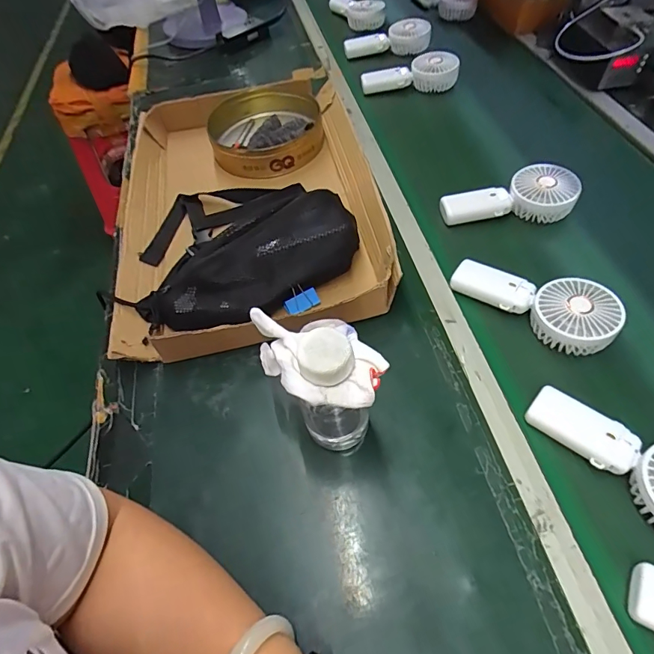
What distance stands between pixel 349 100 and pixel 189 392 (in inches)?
24.99

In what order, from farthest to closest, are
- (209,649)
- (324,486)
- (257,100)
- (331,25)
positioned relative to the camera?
(331,25)
(257,100)
(324,486)
(209,649)

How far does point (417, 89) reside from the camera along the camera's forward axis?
82.0 centimetres

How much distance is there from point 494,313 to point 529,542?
0.858 feet

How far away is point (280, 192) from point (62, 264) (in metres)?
1.305

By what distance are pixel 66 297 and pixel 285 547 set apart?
4.649 feet

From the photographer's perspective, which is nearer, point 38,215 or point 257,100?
point 257,100

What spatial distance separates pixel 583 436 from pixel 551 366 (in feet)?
0.389

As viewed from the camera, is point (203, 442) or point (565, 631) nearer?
point (565, 631)

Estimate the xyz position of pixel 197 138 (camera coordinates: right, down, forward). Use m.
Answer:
(-0.237, -0.345, 0.768)

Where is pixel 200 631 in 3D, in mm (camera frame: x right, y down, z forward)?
(-89, 214, 296)

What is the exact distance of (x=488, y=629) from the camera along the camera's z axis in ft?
1.079

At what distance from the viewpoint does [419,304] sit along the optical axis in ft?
1.687

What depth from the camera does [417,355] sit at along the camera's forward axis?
471 millimetres

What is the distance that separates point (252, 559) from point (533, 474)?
27.4 centimetres

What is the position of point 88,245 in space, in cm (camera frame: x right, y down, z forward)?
(-90.5, -31.1, 159.7)

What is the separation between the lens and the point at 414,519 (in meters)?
0.382

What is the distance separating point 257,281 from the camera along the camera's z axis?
494 mm

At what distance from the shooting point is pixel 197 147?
30.62 inches

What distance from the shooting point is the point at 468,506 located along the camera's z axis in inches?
15.03

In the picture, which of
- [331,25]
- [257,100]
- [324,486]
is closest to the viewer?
[324,486]

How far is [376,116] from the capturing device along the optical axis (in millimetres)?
852
